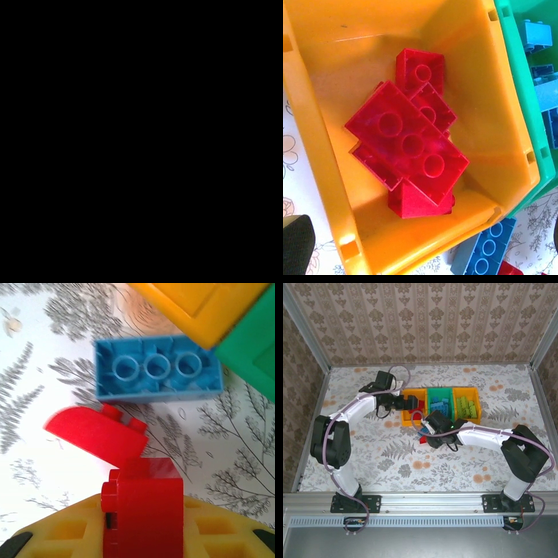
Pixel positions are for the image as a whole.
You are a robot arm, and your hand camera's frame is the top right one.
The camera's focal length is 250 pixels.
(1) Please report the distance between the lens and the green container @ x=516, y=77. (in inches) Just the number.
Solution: 5.8
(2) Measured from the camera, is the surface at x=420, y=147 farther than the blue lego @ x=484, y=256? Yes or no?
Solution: no
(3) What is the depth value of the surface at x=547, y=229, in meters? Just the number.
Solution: 0.264
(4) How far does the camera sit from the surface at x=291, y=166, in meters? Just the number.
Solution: 0.169
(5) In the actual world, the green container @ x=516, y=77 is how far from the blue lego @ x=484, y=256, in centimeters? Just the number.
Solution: 14.9
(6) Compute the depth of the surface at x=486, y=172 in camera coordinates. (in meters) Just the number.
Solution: 0.179
